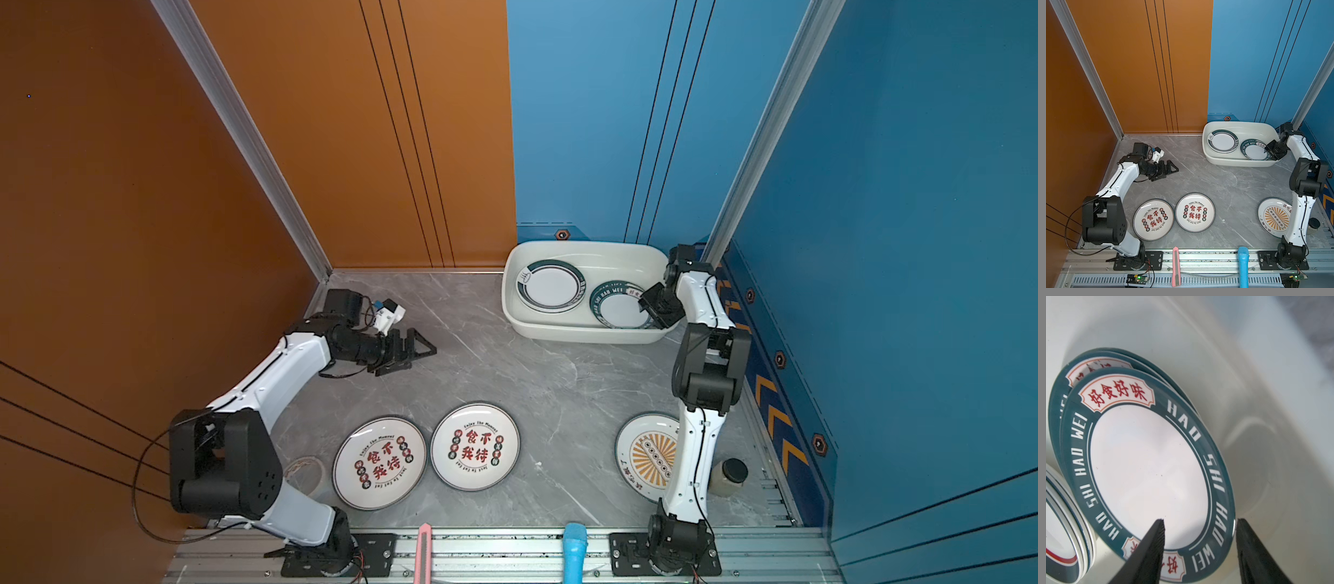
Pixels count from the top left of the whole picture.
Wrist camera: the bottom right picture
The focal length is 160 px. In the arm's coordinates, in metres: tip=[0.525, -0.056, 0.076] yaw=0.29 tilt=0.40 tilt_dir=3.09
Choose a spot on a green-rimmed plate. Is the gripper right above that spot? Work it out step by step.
Green-rimmed plate: at (1149, 465)
Where the gripper would land: (1210, 498)
Error right in the picture: about -0.059 m
Error up in the picture: about 0.008 m
Picture right, in the arm's axes = (cos(yaw), sin(yaw)) = (cos(0.29), sin(0.29)) = (0.958, 0.286)
Picture up, in the arm's axes = (-sin(yaw), cos(yaw)) = (-0.286, 0.958)
Move = error right * picture right + error up * picture up = -0.059 * (0.958, 0.286) + 0.008 * (-0.286, 0.958) = (-0.059, -0.009) m
Target = tip + move = (0.525, -0.056) + (-0.059, -0.009) = (0.466, -0.065) m
Length of the move = sqrt((-0.059)^2 + (-0.009)^2) = 0.060 m
Lined up (within 0.02 m)? 0.060 >= 0.02, so no
